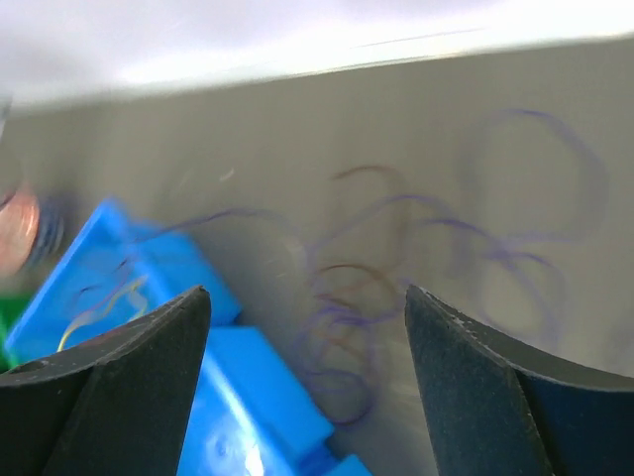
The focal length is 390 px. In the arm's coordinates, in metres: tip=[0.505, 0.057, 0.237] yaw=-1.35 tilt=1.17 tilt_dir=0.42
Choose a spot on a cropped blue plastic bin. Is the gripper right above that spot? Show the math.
Cropped blue plastic bin: at (104, 258)
Spot straight below the gripper: (413, 320)
Gap right in the image ≈ -0.310 m
Gap up in the image ≈ 0.067 m
Image right, in the arm's axes = (cos(yaw), sin(yaw)) = (cos(-1.35), sin(-1.35)) = (0.219, -0.976)
Image up, in the arm's axes = (-sin(yaw), cos(yaw)) = (0.976, 0.219)
Move = gap right × image right + gap up × image up = -0.310 × (0.219, -0.976) + 0.067 × (0.976, 0.219) = (-0.002, 0.317) m
New position = tip + move = (0.505, 0.057) + (-0.002, 0.317) = (0.503, 0.374) m
Length of the move = √((-0.002)² + 0.317²) = 0.317 m
Lined up (within 0.02 m)? 0.317 ≥ 0.02, so no
